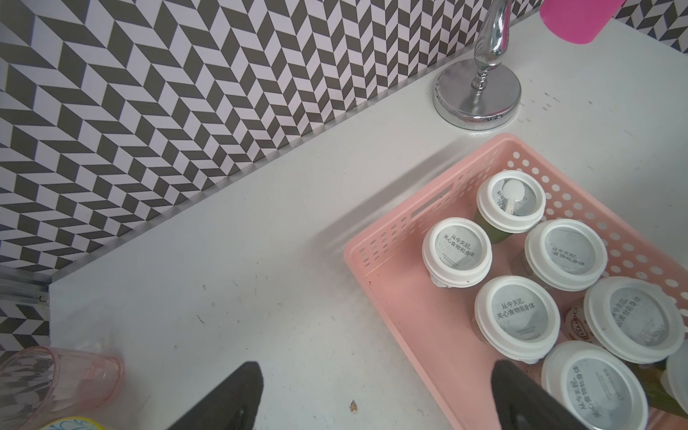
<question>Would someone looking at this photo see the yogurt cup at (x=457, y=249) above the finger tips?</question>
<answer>yes</answer>
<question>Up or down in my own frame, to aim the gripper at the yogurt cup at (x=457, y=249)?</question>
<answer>down</answer>
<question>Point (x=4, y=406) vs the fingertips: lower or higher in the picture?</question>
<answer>lower</answer>
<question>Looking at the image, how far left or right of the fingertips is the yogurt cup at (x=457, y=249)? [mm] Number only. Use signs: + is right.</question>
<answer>105</answer>
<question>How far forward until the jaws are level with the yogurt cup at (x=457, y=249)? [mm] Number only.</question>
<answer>161</answer>
